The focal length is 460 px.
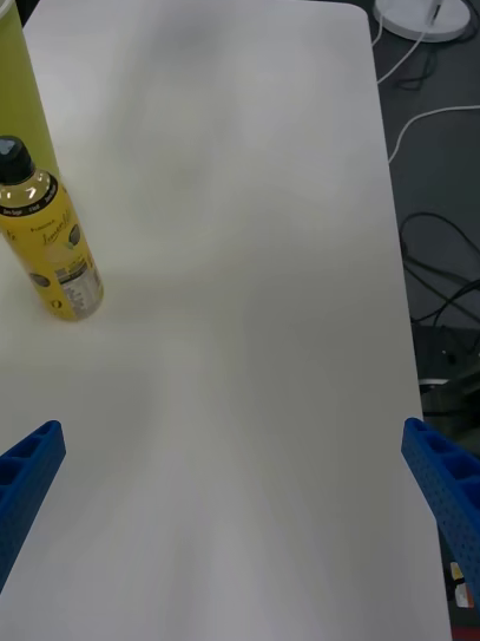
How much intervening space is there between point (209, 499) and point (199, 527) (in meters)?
0.023

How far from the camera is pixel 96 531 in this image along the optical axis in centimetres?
39.5

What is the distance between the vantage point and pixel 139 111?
67.0 cm

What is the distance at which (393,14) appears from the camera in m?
2.195

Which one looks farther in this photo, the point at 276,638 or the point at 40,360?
the point at 40,360

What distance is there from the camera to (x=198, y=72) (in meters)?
0.725

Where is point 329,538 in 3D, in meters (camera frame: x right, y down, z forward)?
(0.076, 0.185, 0.400)

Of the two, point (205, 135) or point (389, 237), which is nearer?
point (389, 237)

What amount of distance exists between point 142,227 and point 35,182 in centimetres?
20.7

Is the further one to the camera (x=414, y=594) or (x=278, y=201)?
(x=278, y=201)

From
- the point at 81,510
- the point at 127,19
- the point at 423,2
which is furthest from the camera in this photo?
the point at 423,2

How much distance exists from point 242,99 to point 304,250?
301 millimetres

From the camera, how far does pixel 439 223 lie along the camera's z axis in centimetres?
162.4

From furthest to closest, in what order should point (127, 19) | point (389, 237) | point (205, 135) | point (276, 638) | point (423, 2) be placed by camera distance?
point (423, 2) → point (127, 19) → point (205, 135) → point (389, 237) → point (276, 638)

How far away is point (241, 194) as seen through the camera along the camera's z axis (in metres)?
0.594

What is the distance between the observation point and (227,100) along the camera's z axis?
69.1cm

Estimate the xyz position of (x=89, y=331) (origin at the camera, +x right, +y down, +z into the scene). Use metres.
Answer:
(-0.159, 0.011, 0.487)

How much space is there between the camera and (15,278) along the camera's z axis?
20.35 inches

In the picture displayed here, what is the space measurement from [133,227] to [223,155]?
172mm

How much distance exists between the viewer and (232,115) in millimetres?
675

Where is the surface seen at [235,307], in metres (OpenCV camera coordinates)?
(-0.005, -0.015, 0.510)

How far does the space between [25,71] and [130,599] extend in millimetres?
491

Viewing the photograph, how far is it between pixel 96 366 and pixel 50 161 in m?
0.265
